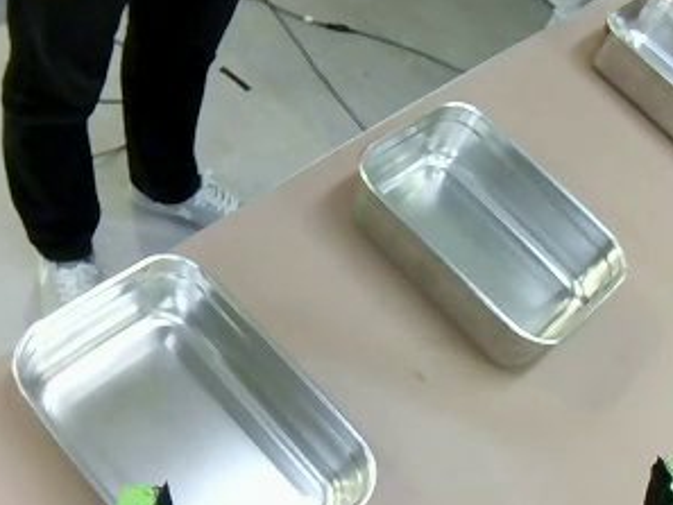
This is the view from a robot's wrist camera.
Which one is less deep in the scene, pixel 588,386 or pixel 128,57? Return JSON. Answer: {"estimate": "pixel 588,386"}
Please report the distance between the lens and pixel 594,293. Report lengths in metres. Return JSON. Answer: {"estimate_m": 0.566}
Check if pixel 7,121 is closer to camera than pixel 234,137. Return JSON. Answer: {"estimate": true}
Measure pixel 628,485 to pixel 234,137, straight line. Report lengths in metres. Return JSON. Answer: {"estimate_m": 1.367}
